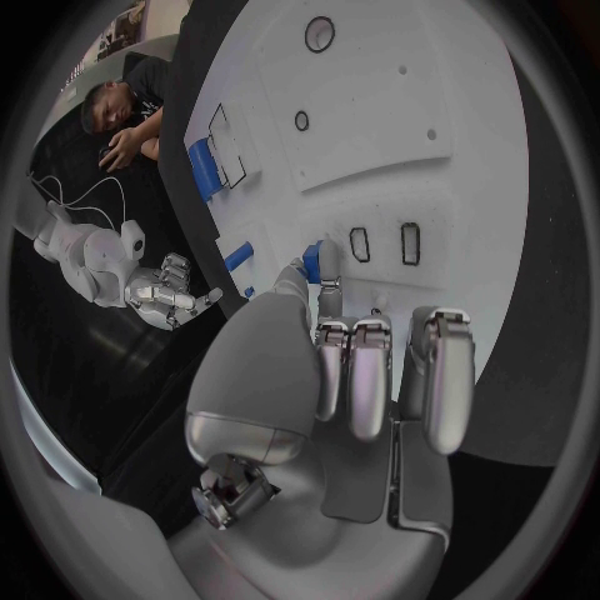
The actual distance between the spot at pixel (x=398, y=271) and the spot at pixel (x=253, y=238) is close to 16.9 cm.
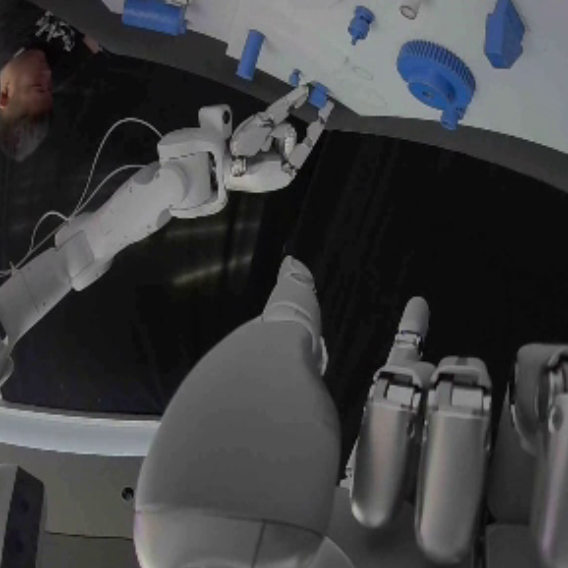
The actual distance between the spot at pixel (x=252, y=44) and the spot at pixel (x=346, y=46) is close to 8.9 cm.
